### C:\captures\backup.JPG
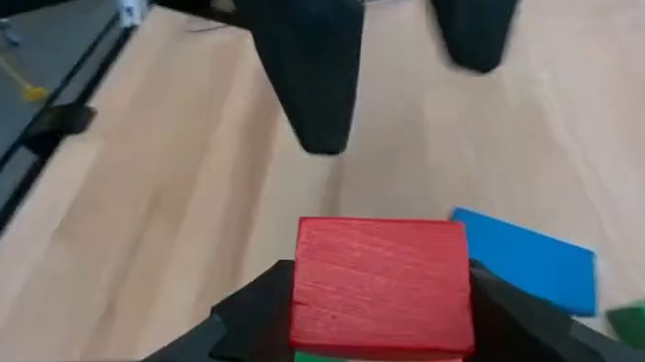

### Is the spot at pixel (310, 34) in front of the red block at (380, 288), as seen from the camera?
nope

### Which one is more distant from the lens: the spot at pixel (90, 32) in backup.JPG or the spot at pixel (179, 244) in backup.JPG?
the spot at pixel (90, 32) in backup.JPG

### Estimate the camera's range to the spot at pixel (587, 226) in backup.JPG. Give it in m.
0.183 m

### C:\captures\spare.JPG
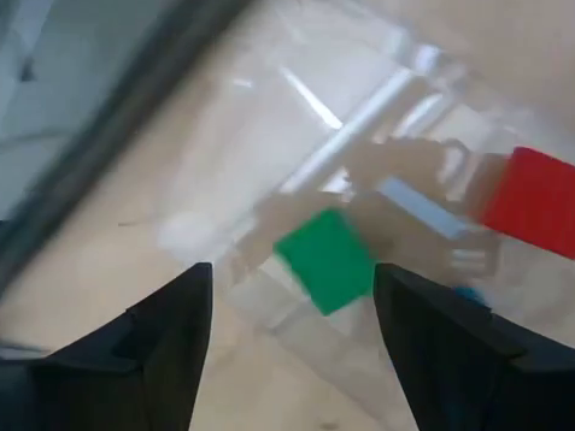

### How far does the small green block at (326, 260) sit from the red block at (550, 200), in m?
0.081 m

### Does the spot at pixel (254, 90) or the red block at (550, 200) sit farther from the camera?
the spot at pixel (254, 90)

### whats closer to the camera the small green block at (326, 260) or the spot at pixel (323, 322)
the small green block at (326, 260)

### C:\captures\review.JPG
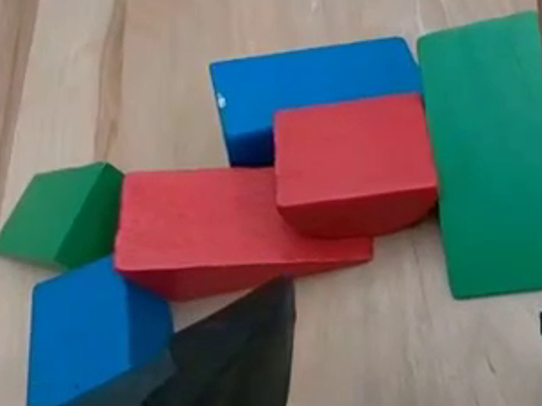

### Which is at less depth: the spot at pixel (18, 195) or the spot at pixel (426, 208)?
the spot at pixel (426, 208)

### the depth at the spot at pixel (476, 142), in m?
0.133 m

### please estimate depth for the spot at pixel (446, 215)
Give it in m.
0.135 m

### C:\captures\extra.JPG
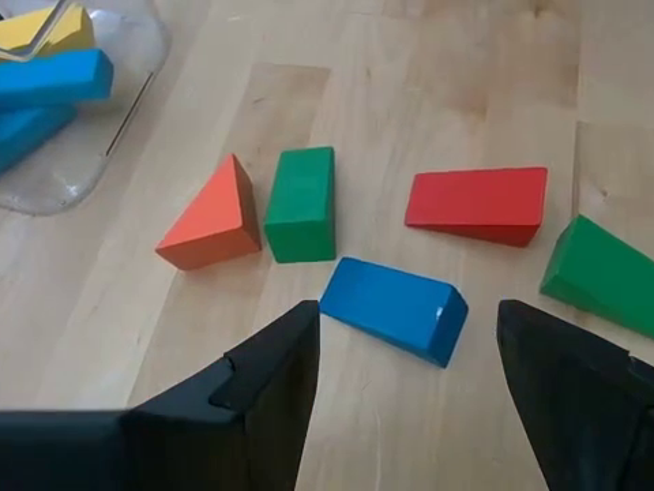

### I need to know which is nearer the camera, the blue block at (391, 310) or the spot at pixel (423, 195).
the blue block at (391, 310)

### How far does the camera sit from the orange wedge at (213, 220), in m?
0.205 m

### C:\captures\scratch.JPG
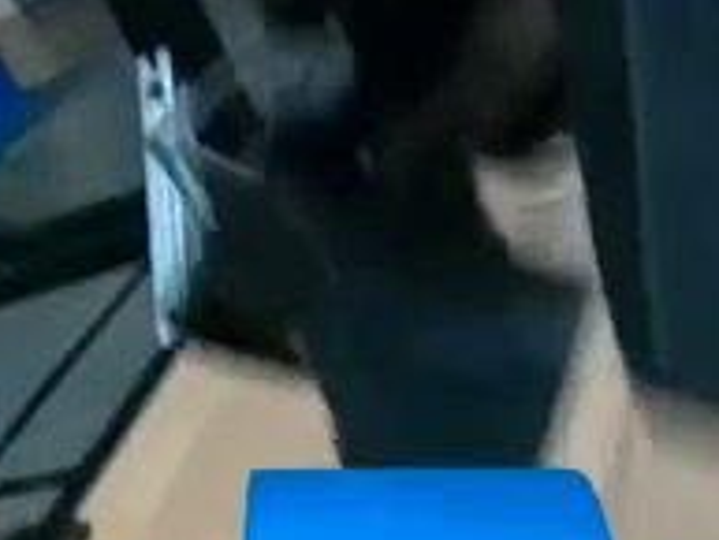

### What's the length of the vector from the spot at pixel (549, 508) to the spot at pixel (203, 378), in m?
0.453 m

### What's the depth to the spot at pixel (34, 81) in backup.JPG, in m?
2.521 m

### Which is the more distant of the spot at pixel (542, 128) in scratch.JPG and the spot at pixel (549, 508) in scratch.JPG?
the spot at pixel (542, 128) in scratch.JPG

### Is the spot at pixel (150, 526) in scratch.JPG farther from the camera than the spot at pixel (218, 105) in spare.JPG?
yep

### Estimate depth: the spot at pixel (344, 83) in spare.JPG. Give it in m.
0.174 m

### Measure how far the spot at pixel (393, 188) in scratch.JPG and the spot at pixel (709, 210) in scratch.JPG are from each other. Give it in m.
0.087 m

